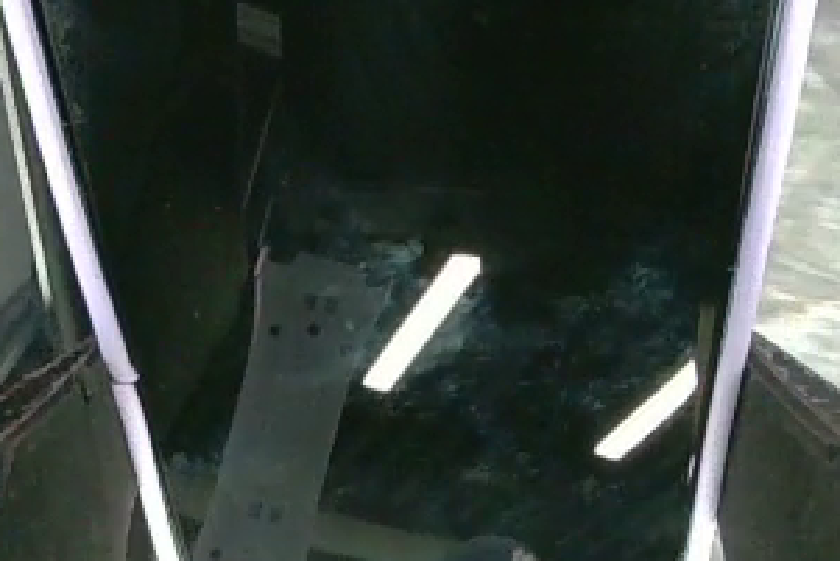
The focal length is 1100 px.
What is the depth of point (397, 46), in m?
0.110
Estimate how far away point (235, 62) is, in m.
0.112
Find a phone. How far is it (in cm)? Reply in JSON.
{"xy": [411, 51], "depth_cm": 11.0}
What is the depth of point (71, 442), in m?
0.112
